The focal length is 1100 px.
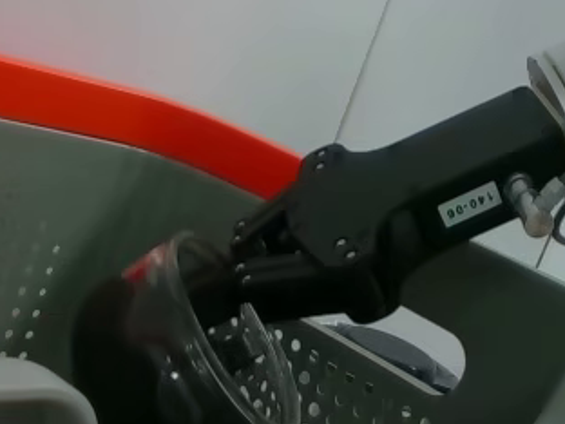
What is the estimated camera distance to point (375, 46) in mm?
657

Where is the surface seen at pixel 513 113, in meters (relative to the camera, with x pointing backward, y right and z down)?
(-0.365, 0.077, -0.033)

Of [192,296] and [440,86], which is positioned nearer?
[192,296]

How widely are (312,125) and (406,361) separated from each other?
19.8cm

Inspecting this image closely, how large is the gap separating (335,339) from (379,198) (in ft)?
0.332

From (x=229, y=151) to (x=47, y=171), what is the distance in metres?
0.077

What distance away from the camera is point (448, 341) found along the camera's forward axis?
35.61 inches

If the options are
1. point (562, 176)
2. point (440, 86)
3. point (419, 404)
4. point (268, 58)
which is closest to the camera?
point (562, 176)

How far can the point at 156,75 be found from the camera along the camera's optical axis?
0.536 m

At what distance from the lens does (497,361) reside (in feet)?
1.327

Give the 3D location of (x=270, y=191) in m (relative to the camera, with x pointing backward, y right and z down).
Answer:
(-0.478, -0.005, -0.009)

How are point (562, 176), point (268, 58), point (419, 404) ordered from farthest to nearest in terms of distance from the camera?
point (268, 58) → point (419, 404) → point (562, 176)

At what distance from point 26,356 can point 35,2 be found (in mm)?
153

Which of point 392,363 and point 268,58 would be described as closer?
point 392,363

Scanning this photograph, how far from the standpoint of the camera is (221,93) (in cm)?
57.4

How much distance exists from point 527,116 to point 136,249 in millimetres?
207

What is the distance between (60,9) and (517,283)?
0.226 metres

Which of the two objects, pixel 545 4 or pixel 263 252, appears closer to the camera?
pixel 263 252

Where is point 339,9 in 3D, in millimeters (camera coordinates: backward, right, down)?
(-618, 32, -113)

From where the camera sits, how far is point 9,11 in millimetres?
462

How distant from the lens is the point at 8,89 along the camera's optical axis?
446mm

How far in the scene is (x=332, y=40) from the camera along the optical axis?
2.048 ft

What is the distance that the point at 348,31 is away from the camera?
0.633 metres
